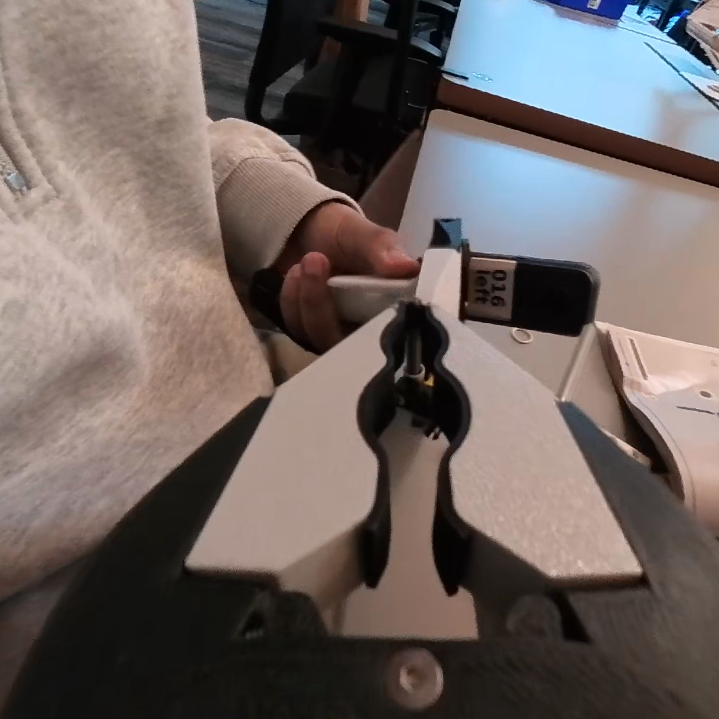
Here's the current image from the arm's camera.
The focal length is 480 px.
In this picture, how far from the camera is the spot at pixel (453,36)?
34.2 inches

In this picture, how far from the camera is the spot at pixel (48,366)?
6.0 inches

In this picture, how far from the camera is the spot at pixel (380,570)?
3.1 inches

